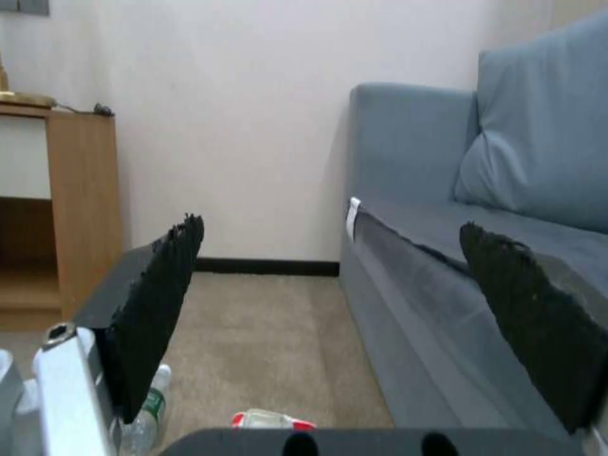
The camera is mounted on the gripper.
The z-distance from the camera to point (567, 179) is 750 mm.
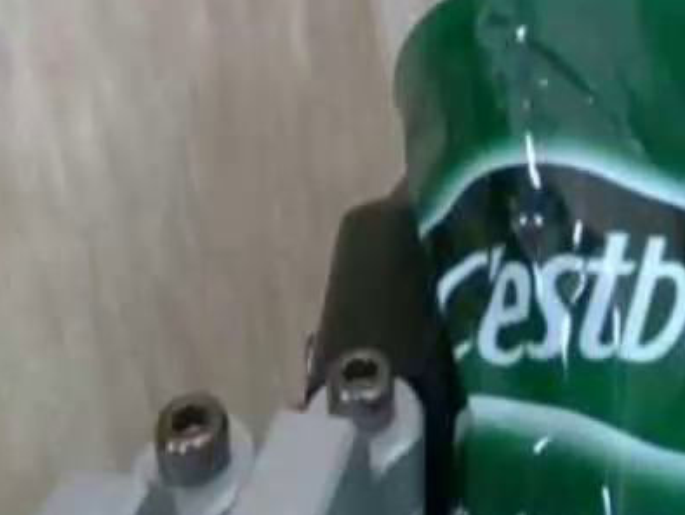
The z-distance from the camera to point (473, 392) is 93 mm.
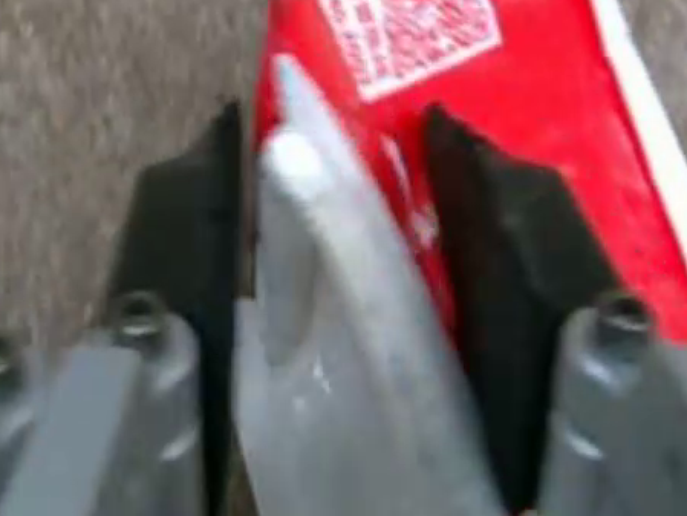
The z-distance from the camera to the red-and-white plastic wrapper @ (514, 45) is 136 mm.
